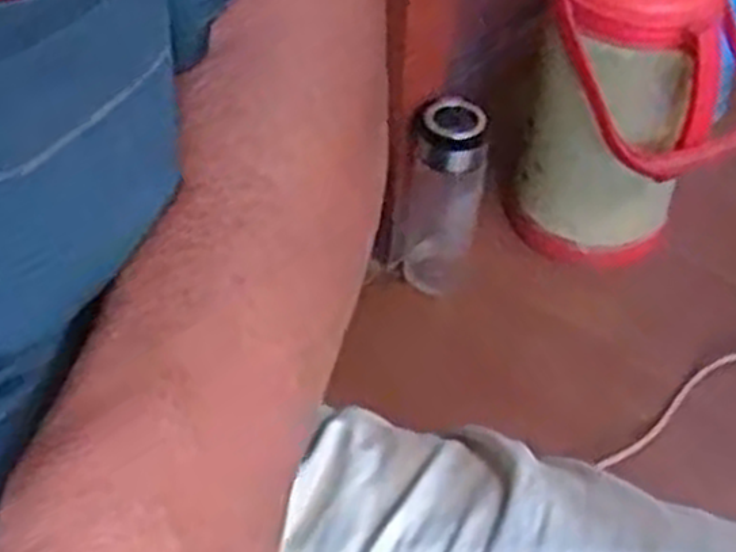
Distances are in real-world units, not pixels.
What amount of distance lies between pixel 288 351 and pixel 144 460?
4.9 centimetres

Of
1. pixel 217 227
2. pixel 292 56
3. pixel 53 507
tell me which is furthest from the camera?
pixel 292 56

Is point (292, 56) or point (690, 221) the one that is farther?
point (690, 221)

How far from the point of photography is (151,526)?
0.224 meters

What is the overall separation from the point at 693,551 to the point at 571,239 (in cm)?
71.7

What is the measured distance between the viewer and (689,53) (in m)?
0.870

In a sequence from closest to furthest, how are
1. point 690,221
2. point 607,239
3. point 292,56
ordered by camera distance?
1. point 292,56
2. point 607,239
3. point 690,221

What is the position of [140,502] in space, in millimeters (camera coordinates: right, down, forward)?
(-47, 46, 225)

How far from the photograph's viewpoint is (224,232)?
0.278 m

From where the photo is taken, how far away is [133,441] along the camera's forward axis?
0.231 m

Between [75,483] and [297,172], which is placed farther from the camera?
[297,172]

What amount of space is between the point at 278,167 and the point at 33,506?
0.366 feet

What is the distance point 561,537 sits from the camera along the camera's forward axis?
1.108 feet

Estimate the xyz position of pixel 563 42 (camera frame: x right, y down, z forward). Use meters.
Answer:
(0.167, -0.199, 0.908)

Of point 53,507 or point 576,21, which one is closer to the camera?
point 53,507

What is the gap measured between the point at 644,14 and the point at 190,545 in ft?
2.471

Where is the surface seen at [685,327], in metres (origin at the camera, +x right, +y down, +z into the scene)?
(0.304, 0.049, 1.030)

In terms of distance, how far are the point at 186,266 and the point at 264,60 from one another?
7.6cm

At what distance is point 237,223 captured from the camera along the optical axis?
0.917 feet

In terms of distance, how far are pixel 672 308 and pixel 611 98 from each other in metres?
0.254

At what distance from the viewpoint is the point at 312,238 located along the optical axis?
285mm

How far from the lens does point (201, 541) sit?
0.747 ft

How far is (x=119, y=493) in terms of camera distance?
22.4 cm
